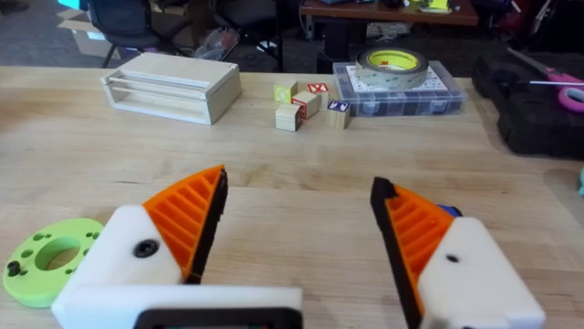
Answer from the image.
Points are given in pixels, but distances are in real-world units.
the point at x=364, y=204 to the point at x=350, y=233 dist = 5 cm
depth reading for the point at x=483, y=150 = 46 cm
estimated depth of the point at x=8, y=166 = 44 cm
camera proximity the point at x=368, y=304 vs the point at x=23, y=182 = the point at x=368, y=304
